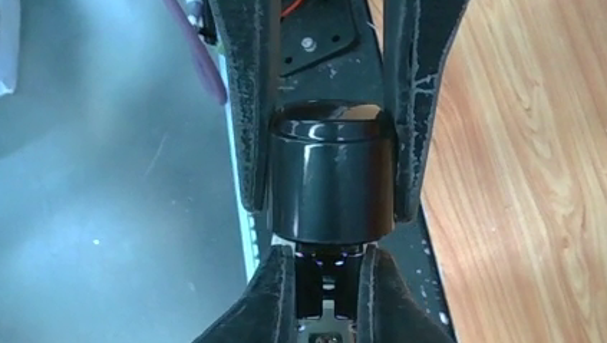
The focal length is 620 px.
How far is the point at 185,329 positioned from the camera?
44.3 centimetres

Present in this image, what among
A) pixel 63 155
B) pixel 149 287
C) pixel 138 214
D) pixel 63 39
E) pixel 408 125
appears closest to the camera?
pixel 408 125

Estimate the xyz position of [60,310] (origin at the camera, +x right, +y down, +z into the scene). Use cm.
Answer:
(-19.9, 11.5, 51.0)

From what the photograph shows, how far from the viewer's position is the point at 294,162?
0.396ft

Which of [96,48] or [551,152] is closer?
[551,152]

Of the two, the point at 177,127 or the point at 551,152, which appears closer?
the point at 551,152

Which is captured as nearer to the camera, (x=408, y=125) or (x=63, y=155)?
(x=408, y=125)

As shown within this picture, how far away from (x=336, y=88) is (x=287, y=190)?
0.336m

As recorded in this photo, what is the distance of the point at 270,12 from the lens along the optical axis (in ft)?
0.380

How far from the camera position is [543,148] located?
0.366 metres

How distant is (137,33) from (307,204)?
19.77 inches

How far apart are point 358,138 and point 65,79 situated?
1.811ft

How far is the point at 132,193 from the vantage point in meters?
0.514

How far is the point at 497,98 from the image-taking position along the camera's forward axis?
391 mm

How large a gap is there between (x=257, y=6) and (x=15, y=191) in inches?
21.49

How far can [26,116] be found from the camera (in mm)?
618

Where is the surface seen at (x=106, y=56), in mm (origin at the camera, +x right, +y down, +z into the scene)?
(-185, -108, 590)

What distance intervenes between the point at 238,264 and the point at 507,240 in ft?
0.611

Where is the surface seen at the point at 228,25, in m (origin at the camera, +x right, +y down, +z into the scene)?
(-0.014, -0.027, 0.116)

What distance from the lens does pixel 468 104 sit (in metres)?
0.399

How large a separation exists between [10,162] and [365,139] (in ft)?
1.873

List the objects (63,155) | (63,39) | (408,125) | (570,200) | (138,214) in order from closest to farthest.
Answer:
(408,125) → (570,200) → (138,214) → (63,155) → (63,39)

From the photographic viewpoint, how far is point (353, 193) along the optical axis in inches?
4.70
